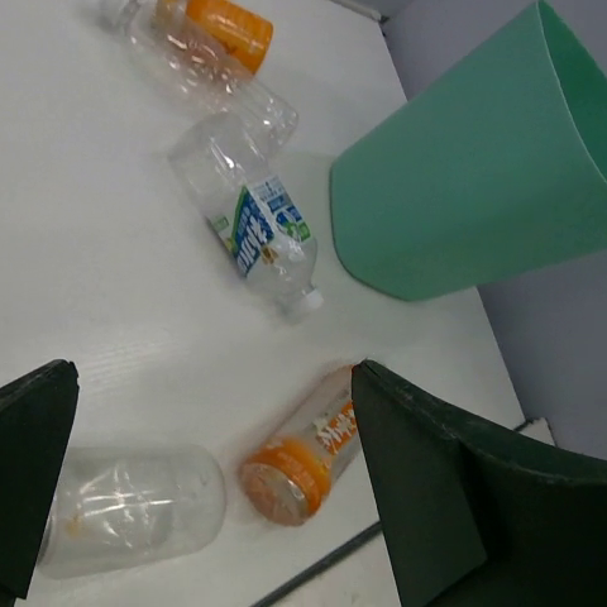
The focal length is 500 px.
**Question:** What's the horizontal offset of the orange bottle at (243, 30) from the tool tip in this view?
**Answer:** My estimate is 1.7cm to the right.

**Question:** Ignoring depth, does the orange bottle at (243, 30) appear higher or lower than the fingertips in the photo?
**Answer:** The orange bottle at (243, 30) is higher in the photo.

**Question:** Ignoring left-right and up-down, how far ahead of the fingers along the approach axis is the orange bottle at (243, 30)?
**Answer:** Something like 43.9cm.

